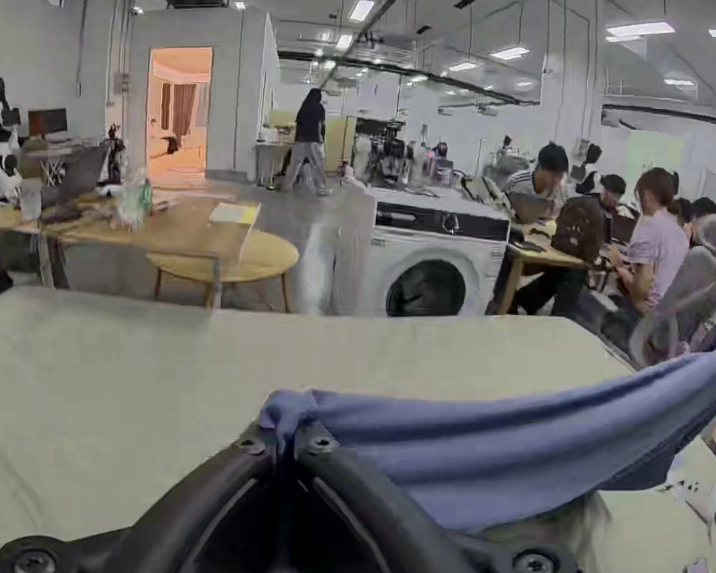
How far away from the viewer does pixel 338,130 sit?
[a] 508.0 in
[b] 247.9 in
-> b
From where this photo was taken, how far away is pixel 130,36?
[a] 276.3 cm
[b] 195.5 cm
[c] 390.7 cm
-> c
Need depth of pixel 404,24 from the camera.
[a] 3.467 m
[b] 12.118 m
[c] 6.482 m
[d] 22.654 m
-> c
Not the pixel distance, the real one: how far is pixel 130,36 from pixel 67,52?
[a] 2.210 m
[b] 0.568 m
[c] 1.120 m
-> c
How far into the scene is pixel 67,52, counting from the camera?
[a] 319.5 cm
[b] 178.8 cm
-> a
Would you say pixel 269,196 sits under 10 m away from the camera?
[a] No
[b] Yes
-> b
